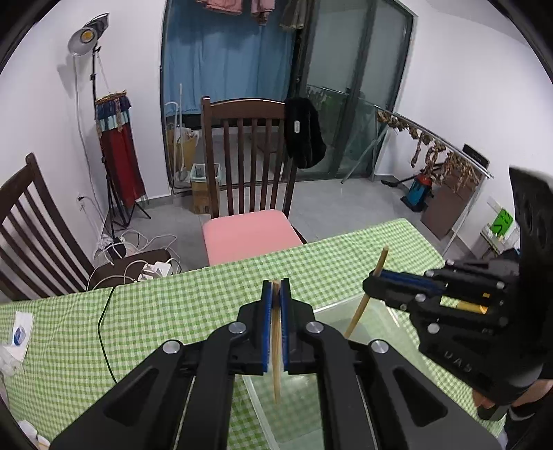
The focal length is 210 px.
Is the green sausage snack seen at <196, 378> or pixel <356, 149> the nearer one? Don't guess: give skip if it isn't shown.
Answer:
skip
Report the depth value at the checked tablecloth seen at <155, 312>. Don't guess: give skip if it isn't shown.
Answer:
30.9cm.
